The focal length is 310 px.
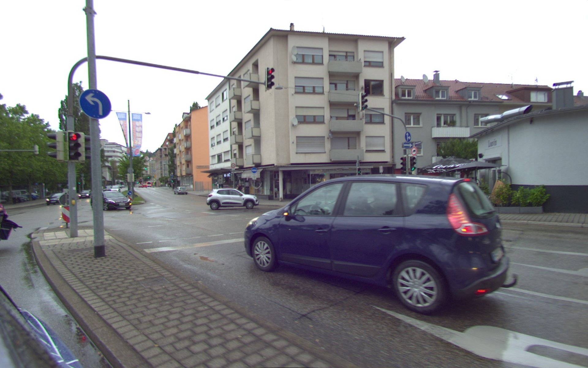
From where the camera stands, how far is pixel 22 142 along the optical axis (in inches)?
1577

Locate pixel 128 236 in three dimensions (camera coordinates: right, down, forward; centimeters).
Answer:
(-521, 169, 991)

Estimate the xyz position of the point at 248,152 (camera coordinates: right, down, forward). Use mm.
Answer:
(-4952, -3543, 37168)

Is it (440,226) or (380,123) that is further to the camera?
(380,123)

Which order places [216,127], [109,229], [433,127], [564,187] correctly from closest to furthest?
[109,229] → [564,187] → [433,127] → [216,127]

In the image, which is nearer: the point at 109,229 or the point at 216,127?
the point at 109,229

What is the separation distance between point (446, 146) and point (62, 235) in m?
31.8

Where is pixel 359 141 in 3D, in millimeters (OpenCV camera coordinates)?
(7244, -4173, 31781)

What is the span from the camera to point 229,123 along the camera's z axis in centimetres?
4333

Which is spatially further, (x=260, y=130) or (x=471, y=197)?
(x=260, y=130)

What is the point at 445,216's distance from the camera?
3.40 meters

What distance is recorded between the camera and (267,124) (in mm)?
31863

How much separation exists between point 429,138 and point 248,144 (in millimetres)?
20335

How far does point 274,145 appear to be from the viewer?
100 ft

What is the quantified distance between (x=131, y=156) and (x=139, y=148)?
18.6 feet

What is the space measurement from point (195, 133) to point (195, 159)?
5637 millimetres

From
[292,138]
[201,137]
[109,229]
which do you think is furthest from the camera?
[201,137]

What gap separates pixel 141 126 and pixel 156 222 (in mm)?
27129

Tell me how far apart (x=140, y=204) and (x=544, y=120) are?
31.9m

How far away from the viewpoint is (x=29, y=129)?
40.9 m

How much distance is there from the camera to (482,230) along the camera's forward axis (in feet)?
10.8

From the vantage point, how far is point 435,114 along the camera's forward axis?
109 feet

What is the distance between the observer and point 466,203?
340cm
